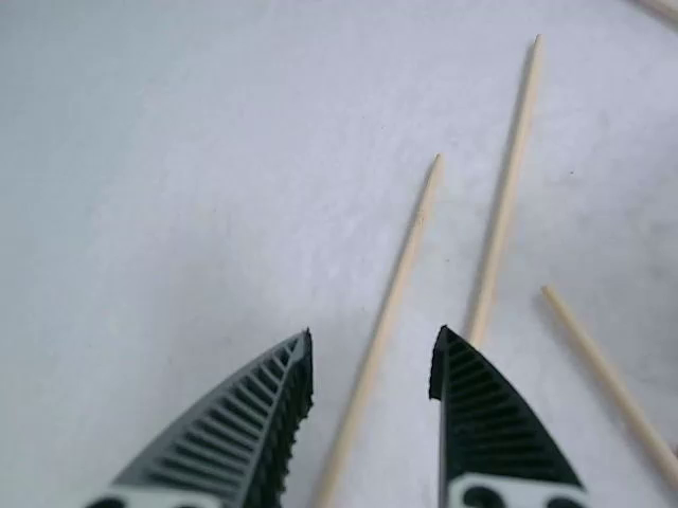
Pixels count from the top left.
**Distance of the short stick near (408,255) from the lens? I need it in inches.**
8.1 in

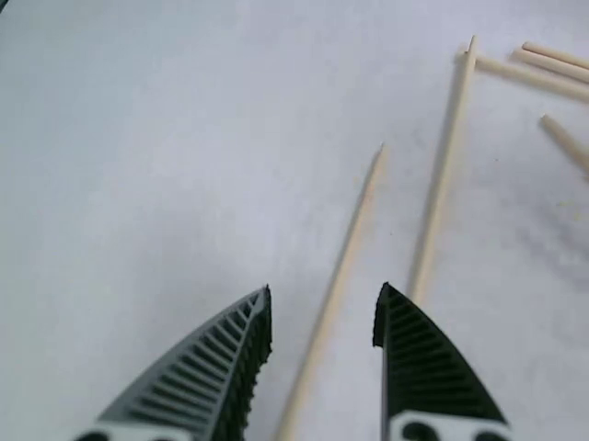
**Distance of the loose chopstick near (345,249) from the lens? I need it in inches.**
8.1 in

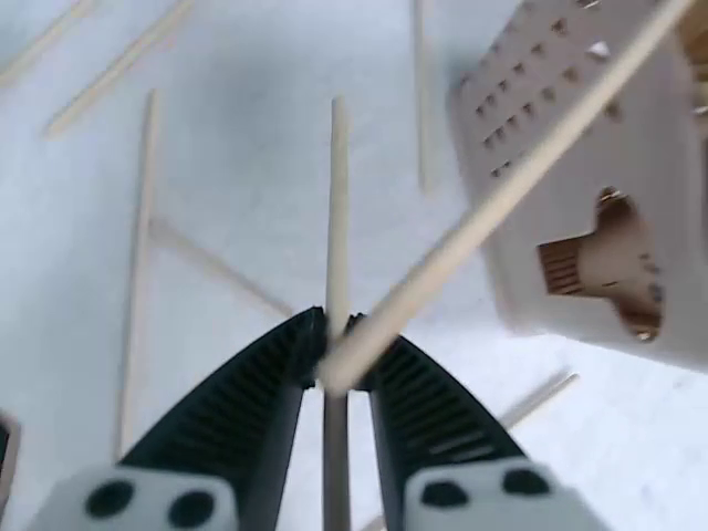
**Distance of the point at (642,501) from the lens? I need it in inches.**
10.7 in

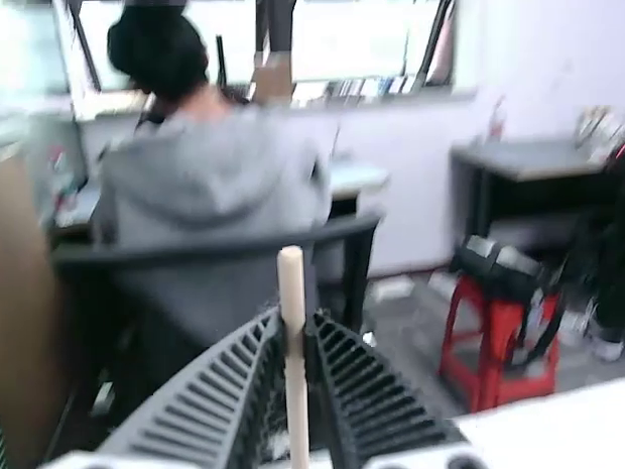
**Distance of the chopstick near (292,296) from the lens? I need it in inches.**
5.0 in

